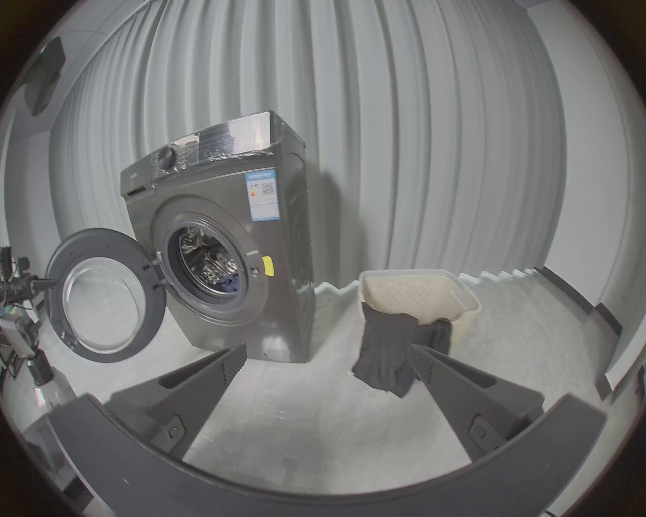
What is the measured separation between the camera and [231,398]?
508mm

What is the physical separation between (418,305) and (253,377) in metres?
0.757

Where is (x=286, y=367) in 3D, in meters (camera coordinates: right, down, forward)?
(-0.156, 0.460, 0.650)

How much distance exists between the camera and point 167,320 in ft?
2.772

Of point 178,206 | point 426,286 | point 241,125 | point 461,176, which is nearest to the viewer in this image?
point 241,125

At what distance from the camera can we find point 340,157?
30.15 inches

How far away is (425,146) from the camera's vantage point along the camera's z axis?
27.82 inches

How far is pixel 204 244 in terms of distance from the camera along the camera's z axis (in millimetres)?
776

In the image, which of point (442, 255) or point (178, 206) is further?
point (442, 255)

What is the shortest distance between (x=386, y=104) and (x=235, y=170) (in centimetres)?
78.8

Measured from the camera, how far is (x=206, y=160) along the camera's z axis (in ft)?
1.039

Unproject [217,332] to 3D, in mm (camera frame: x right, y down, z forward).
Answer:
(-424, 299, 600)

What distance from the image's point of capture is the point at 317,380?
0.596 meters

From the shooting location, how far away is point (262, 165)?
1.086 ft

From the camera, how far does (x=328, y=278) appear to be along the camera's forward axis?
1128 millimetres

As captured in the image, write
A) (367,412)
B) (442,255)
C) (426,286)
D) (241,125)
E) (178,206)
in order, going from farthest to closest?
(442,255), (426,286), (367,412), (178,206), (241,125)

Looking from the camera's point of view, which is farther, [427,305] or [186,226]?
[427,305]

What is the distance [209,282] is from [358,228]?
83.2 cm

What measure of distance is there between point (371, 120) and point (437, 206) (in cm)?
58.7

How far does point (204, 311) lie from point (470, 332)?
4.008 feet

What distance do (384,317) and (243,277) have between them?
39.6 centimetres

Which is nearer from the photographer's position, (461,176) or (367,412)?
(367,412)

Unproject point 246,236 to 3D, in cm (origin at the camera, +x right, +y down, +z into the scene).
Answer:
(-19.1, -5.3, 41.2)
